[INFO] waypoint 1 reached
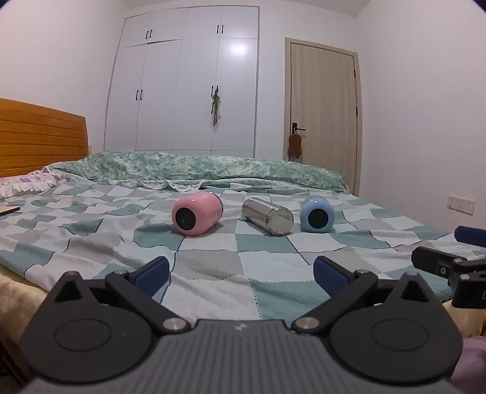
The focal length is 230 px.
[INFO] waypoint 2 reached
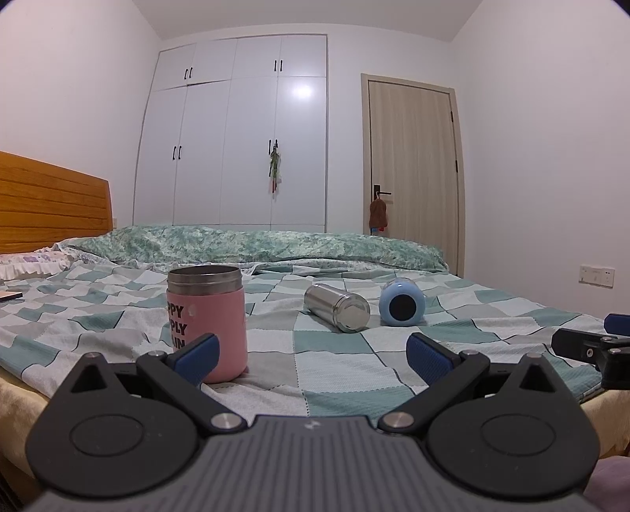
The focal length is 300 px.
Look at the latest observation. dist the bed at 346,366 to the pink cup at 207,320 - 154 millimetres.
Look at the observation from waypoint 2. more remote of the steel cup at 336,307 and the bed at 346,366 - The steel cup.
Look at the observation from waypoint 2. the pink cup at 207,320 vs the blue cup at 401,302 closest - The pink cup.
